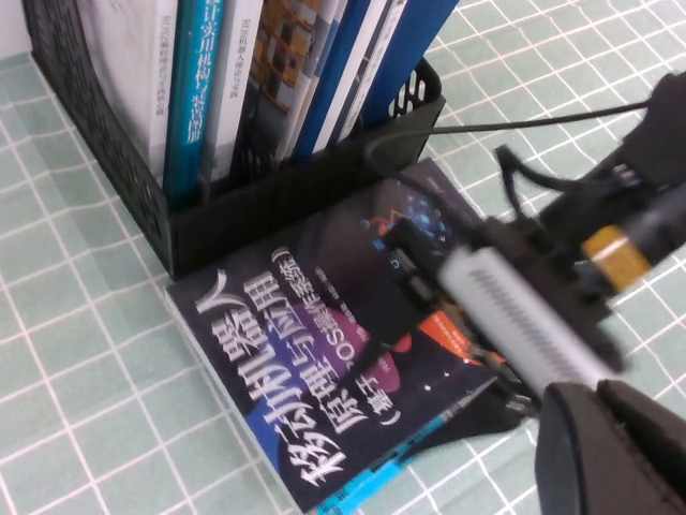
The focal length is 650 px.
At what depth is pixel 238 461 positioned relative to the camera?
1.467ft

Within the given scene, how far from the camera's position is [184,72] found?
368 mm

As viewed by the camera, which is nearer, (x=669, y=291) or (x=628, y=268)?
(x=628, y=268)

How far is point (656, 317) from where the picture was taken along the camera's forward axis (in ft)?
1.884

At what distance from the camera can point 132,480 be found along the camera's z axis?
42.9 centimetres

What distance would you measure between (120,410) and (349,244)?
0.663 feet

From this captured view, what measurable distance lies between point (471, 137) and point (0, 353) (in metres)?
0.446

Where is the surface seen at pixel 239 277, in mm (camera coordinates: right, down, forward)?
(-76, 10, 470)

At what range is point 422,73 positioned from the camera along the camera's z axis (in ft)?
1.741

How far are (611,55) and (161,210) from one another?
0.559m

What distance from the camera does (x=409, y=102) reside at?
545mm

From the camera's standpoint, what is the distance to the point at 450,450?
0.479m

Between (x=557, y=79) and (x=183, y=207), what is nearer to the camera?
(x=183, y=207)

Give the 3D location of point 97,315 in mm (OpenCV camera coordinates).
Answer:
(-181, 38, 478)

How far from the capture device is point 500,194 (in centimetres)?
61.1

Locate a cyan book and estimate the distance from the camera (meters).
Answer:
(377, 474), 0.431 meters

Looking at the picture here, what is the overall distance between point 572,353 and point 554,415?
203 millimetres

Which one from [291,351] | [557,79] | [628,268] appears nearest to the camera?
[628,268]
